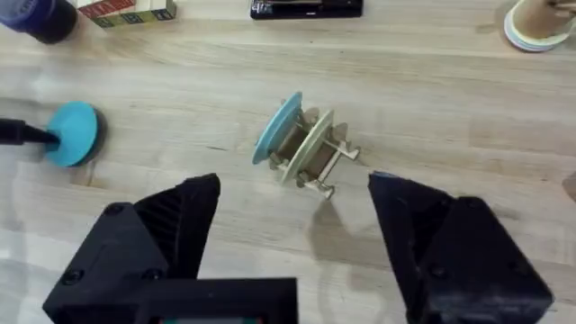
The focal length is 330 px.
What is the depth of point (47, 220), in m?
0.55
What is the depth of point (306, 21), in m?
0.54
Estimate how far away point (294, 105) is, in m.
0.40
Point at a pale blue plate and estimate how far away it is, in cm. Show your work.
Location: (283, 121)
Endpoints: (254, 164), (301, 93)
Size in the image = sqrt((301 - 254)^2 + (164 - 93)^2) = 85 px
Real size: about 10.9 cm
Depth = focal length * real size / size in the image = 330 * 10.9 / 85 = 42.3 cm
